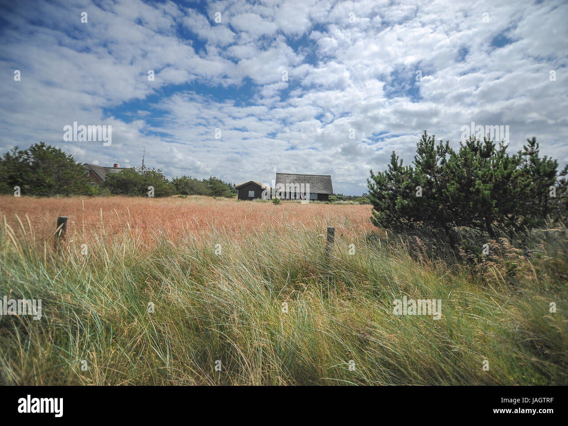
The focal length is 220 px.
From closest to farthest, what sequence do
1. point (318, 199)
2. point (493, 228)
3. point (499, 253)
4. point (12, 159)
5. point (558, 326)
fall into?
point (558, 326) < point (499, 253) < point (493, 228) < point (12, 159) < point (318, 199)

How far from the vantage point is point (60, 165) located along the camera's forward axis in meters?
10.4

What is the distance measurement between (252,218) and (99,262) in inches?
210

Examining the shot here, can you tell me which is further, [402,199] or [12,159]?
[12,159]

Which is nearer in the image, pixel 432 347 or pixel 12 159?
pixel 432 347

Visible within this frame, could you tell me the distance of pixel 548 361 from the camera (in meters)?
1.71

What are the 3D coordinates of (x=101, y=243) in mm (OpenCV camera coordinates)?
(-3263, 555, 3955)

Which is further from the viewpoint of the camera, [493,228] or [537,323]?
[493,228]

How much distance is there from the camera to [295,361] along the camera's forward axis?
2.13 metres

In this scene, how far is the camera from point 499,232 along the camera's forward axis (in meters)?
4.84

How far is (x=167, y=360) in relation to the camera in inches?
84.3

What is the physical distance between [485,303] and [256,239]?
12.1ft

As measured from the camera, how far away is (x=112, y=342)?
7.76ft

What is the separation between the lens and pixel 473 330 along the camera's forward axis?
2149 mm

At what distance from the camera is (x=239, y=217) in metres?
9.23

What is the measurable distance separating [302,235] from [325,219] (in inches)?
129

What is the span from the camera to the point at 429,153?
224 inches

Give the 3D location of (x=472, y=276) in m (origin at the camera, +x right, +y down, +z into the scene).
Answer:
(3.43, 1.16, 3.96)

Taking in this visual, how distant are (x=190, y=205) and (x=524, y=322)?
15.6m

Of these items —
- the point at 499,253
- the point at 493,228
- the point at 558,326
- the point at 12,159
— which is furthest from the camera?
the point at 12,159

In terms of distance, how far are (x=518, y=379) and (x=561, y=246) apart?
2858 millimetres

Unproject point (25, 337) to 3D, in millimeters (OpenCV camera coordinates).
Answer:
(-2615, 1267, 2238)
